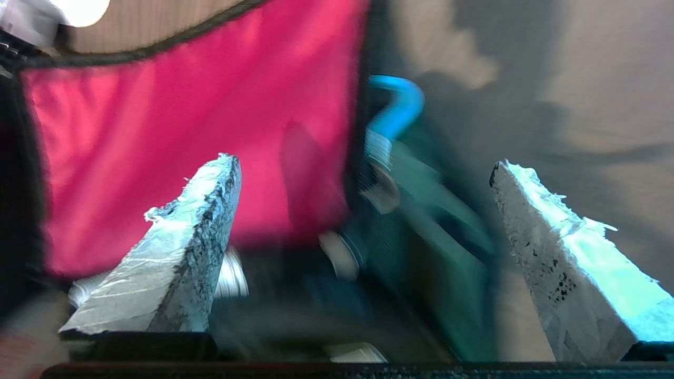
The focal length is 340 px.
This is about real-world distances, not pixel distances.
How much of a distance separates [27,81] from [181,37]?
14.5cm

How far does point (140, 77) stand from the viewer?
27.7cm

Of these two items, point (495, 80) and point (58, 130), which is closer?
point (495, 80)

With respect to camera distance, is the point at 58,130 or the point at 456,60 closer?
the point at 456,60

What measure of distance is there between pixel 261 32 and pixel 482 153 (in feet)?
0.589

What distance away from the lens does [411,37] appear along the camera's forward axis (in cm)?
21.3

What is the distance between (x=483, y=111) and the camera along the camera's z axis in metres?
0.227

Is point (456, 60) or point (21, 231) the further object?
point (21, 231)

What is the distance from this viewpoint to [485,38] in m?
0.202

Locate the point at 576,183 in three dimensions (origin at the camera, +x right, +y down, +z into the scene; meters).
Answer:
(0.168, -0.006, 0.237)

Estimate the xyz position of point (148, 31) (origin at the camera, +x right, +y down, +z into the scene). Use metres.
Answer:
(-0.146, -0.123, 0.258)

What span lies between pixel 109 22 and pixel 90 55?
0.042m

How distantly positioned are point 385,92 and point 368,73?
0.017m

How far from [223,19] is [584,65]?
23.5 centimetres

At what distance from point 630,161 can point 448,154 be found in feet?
0.371

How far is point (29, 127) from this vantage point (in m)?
0.287

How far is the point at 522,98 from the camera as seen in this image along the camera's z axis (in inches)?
8.47

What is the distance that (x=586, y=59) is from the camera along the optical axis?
0.635ft

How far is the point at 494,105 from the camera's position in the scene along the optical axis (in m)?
0.222

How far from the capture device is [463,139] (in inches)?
9.56

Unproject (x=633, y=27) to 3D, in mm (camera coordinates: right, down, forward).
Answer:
(158, -88, 180)
